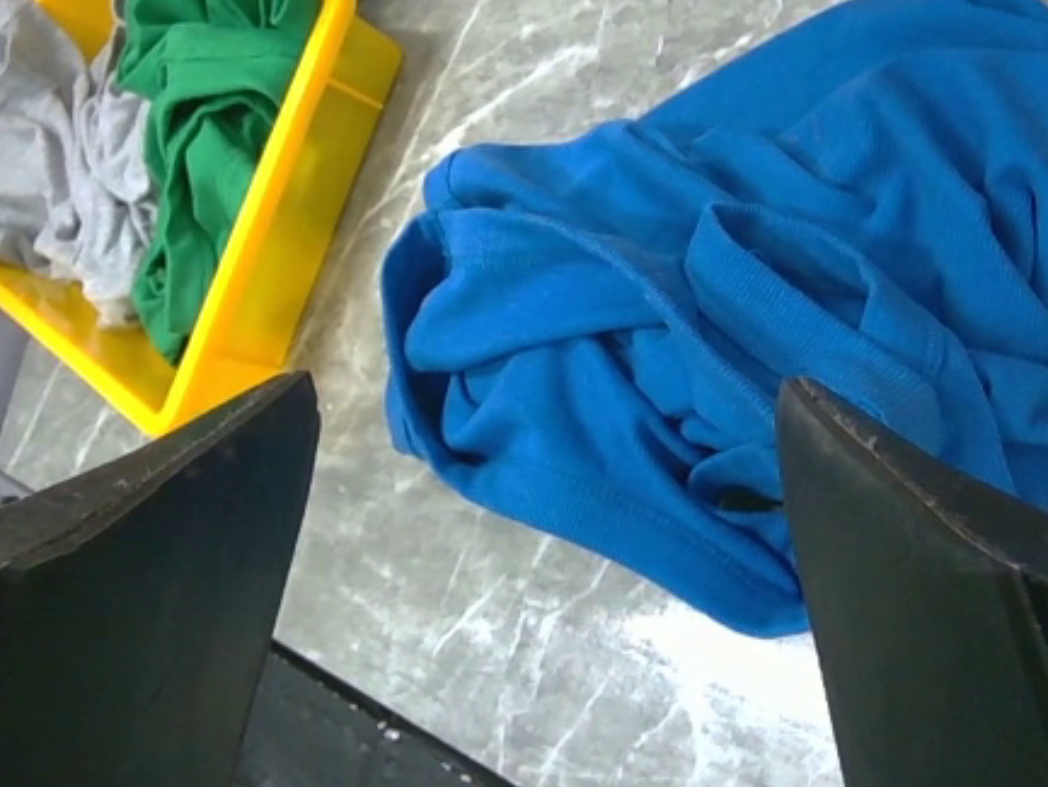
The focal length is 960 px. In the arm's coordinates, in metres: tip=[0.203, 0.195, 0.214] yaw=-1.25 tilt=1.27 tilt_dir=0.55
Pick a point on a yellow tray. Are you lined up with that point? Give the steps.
Yellow tray: pixel (243, 337)
Going straight down, the gripper lands at: (951, 500)
Gap right in the picture ≈ -0.329 m
Gap up in the picture ≈ 0.096 m
Picture right, in the arm's axes = (cos(yaw), sin(yaw)) = (cos(-1.25), sin(-1.25)) = (0.315, -0.949)
Picture up, in the arm's axes = (-sin(yaw), cos(yaw)) = (0.949, 0.315)
Move = gap right * picture right + gap up * picture up = -0.329 * (0.315, -0.949) + 0.096 * (0.949, 0.315) = (-0.013, 0.342) m
Target = tip + move = (0.203, 0.195) + (-0.013, 0.342) = (0.190, 0.537) m
Distance to move = sqrt((-0.013)^2 + 0.342^2) = 0.342 m
Lined up (within 0.02 m)? 0.342 >= 0.02, so no
